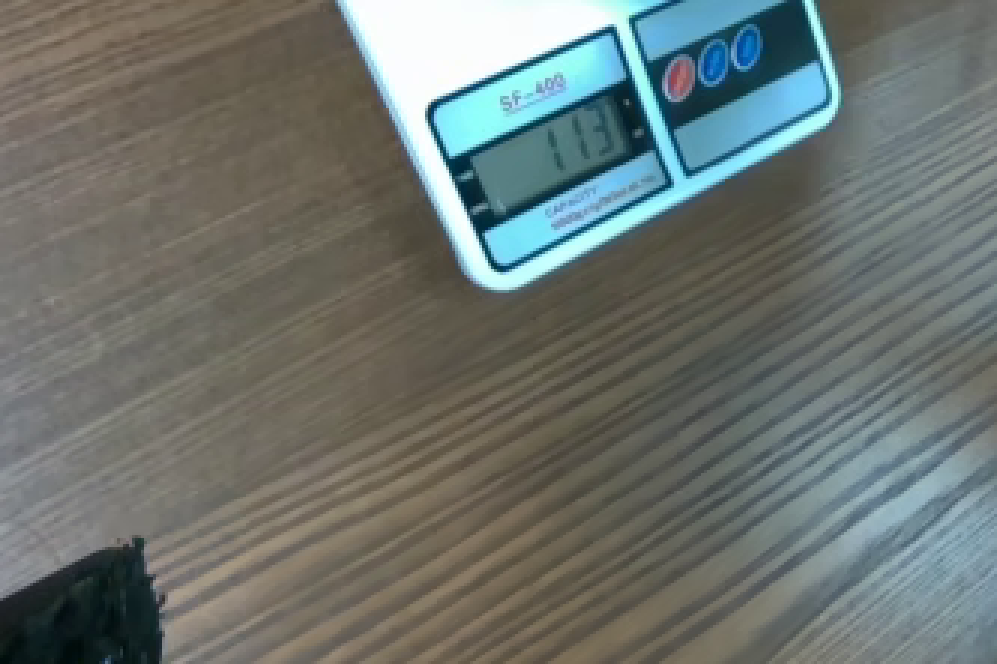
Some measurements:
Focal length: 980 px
the display left or right of hand	left
sideways offset of the scale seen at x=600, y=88 from fingertips (cm)	left 1.0
